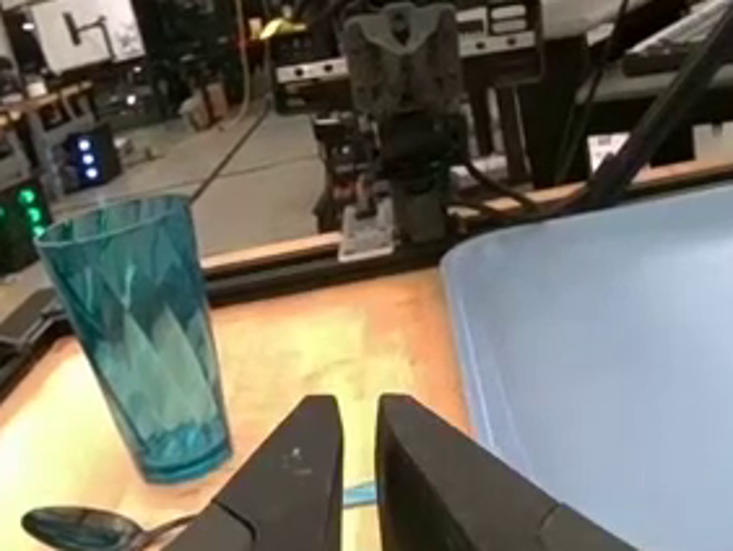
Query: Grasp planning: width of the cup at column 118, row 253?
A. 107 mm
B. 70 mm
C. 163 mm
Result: B
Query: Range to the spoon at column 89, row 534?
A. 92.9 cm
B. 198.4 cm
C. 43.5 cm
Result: C
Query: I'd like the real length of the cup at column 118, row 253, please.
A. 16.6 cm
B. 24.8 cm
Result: A
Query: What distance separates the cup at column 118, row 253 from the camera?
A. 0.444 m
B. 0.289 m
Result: A
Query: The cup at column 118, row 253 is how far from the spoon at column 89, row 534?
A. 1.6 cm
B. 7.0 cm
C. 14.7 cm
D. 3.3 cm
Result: C
